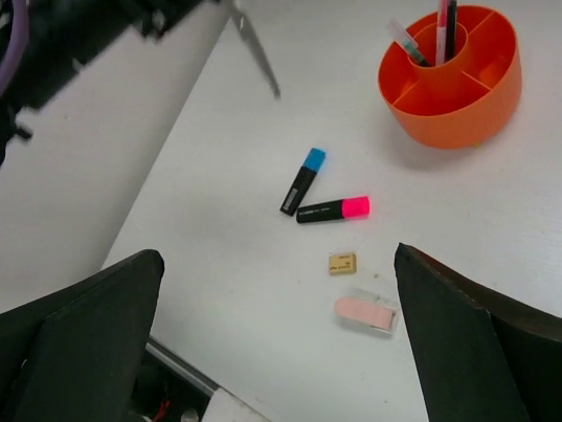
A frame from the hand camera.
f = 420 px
Calculate the distance from the small tan eraser seen at <342, 261> to the pinkish eraser seen at <365, 311>. Give it in m. -> 0.080 m
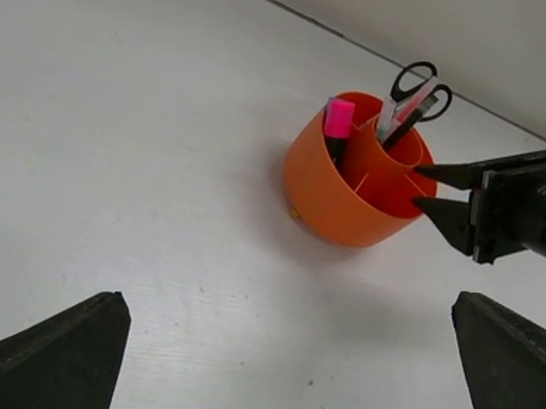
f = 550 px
Calculate the distance from the surface at <510, 179> to the pink-capped highlighter seen at <339, 119>. Give it in m. -> 0.167 m
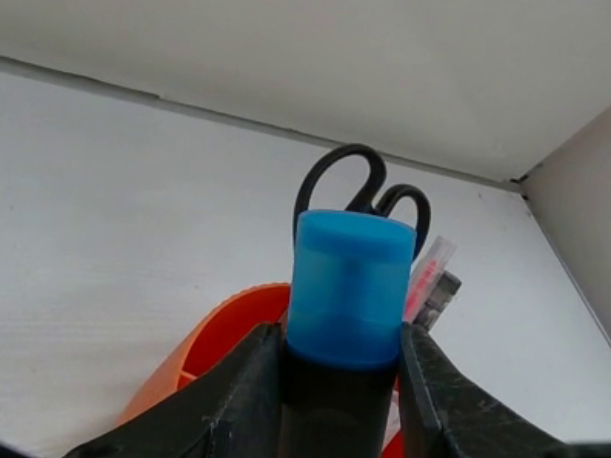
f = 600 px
Calculate the distance from the pink-red pencil seen at <428, 269> to the blue-capped black highlighter seen at <337, 383>. Give it in m. -> 0.102 m
